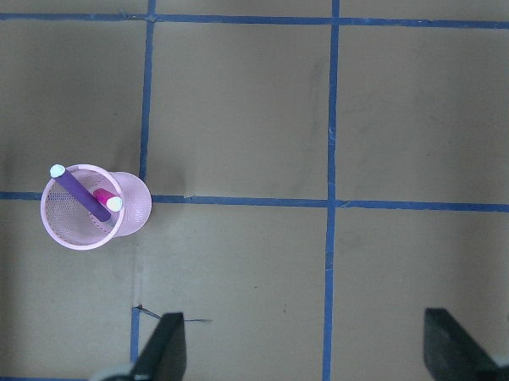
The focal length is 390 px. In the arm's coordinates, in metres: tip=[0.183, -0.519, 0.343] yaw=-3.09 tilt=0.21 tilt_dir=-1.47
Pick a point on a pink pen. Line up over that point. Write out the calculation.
Pink pen: pixel (106, 198)
Going straight down, the gripper lands at: (287, 250)
Offset right in the image ≈ -0.202 m
Offset up in the image ≈ 0.066 m
Image right, in the arm's axes = (cos(yaw), sin(yaw)) = (cos(-3.09), sin(-3.09)) = (-0.999, -0.052)
Image up, in the arm's axes = (-sin(yaw), cos(yaw)) = (0.052, -0.999)
Move = offset right × image right + offset up × image up = -0.202 × (-0.999, -0.052) + 0.066 × (0.052, -0.999) = (0.205, -0.055) m
Target = tip + move = (0.183, -0.519) + (0.205, -0.055) = (0.388, -0.574) m
Distance to move = √(0.205² + (-0.055)²) = 0.212 m
Lined up already (within 0.02 m)? 0.212 ≥ 0.02, so no
